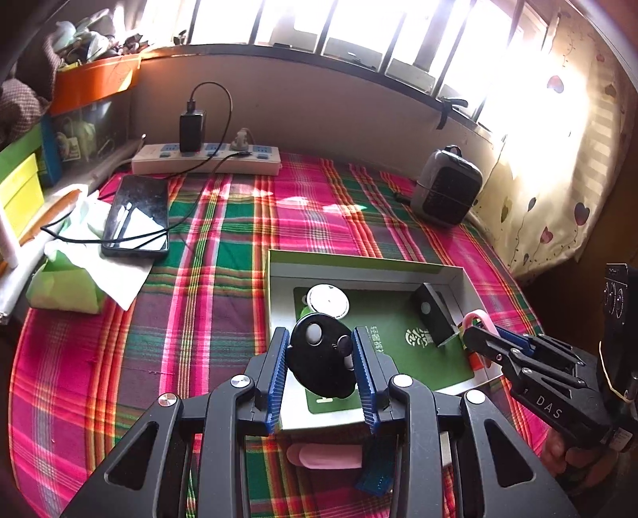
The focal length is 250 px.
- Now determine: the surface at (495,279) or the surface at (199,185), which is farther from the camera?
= surface at (495,279)
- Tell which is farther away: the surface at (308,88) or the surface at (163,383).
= surface at (308,88)
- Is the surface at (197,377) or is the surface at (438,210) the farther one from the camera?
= surface at (438,210)
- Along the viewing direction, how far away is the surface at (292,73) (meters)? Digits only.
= 0.373
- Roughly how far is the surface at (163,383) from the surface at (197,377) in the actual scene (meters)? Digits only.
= 0.029
